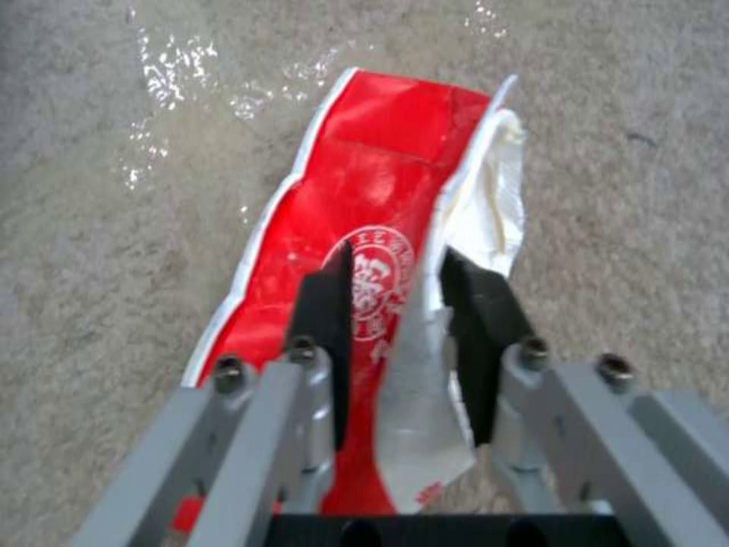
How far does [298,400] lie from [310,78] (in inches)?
7.08

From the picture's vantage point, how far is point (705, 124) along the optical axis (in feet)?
0.647

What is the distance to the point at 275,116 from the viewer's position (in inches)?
7.98

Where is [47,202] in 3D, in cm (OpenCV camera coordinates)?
(-15.4, -2.6, 17.8)

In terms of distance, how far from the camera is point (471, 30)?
23.1 centimetres

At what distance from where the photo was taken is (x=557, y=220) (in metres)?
0.173

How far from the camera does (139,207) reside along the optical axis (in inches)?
6.96

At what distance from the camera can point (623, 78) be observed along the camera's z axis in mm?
212

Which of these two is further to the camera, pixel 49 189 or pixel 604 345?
pixel 49 189

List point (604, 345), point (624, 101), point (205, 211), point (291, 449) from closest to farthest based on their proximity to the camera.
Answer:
point (291, 449), point (604, 345), point (205, 211), point (624, 101)

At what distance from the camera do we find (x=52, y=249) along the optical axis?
167 mm

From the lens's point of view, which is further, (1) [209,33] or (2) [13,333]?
(1) [209,33]

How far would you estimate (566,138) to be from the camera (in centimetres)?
19.3

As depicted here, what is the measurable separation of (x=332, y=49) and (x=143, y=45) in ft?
0.382

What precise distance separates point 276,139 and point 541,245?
13.7 cm

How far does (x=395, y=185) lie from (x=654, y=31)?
0.207 m

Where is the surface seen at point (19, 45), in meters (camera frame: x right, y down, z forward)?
(-0.210, -0.104, 0.226)

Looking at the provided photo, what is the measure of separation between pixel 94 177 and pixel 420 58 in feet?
0.604

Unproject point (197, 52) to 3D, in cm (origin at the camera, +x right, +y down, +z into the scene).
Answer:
(-10.2, -10.1, 22.4)

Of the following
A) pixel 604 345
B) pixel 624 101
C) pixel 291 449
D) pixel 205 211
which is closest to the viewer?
pixel 291 449

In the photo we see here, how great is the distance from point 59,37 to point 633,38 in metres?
0.355

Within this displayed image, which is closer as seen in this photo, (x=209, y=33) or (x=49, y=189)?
(x=49, y=189)

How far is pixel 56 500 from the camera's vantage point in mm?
127
